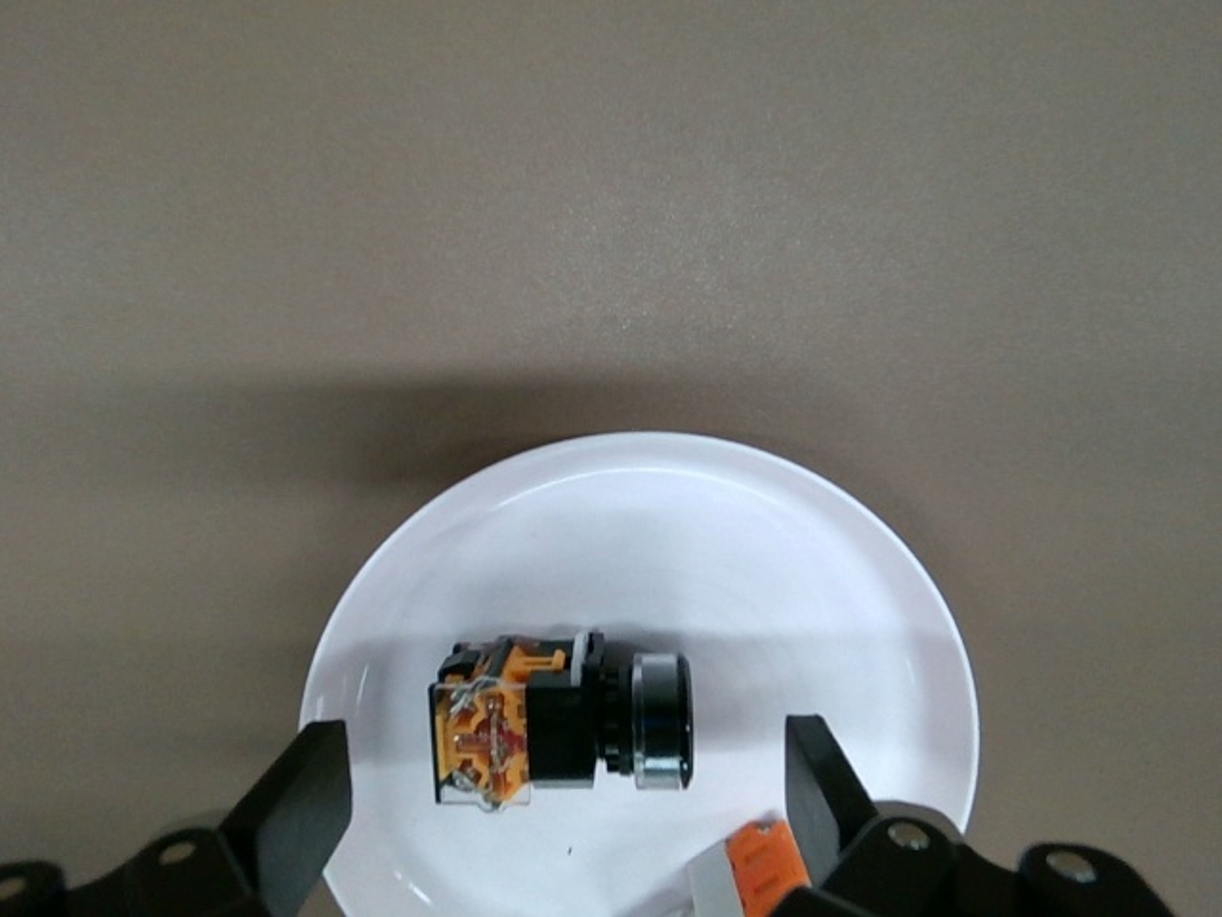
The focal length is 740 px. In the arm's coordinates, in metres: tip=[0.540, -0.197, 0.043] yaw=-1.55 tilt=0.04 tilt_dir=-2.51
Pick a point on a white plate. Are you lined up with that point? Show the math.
White plate: at (707, 549)
Where the gripper would land: (569, 687)
Gap right in the picture ≈ 0.038 m
Gap up in the picture ≈ 0.028 m
Picture right, in the arm's axes = (cos(yaw), sin(yaw)) = (cos(-1.55), sin(-1.55)) = (0.021, -1.000)
Picture up, in the arm's axes = (-sin(yaw), cos(yaw)) = (1.000, 0.021)
Move = gap right · picture right + gap up · picture up = 0.038 · (0.021, -1.000) + 0.028 · (1.000, 0.021) = (0.029, -0.037) m
Target = tip + move = (0.540, -0.197) + (0.029, -0.037) = (0.569, -0.234) m
Distance to move = √(0.029² + (-0.037)²) = 0.047 m
Lined up (within 0.02 m)? 0.047 ≥ 0.02, so no
